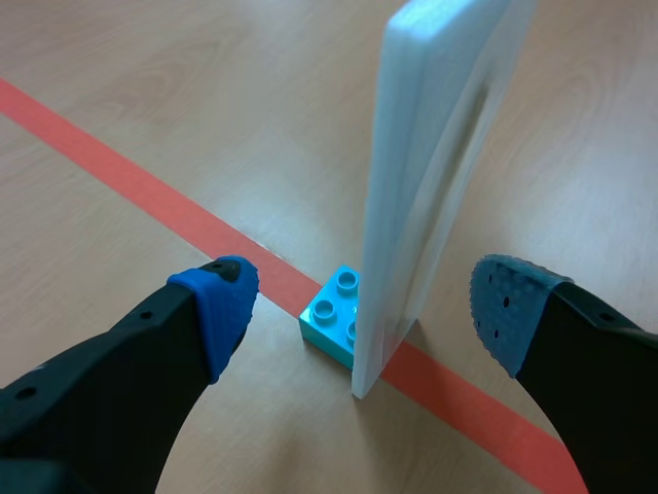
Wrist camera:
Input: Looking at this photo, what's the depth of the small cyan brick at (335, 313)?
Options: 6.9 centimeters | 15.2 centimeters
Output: 15.2 centimeters
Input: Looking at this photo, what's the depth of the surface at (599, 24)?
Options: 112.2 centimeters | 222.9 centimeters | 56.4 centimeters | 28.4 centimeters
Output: 28.4 centimeters
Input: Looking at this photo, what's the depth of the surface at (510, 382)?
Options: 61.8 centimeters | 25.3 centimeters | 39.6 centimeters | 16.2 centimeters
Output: 16.2 centimeters
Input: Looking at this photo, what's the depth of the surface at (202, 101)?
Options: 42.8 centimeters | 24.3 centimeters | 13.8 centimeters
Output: 24.3 centimeters
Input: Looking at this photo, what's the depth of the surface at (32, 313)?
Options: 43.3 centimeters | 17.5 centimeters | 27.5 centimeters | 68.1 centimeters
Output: 17.5 centimeters
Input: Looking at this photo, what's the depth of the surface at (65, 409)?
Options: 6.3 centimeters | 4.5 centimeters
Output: 6.3 centimeters
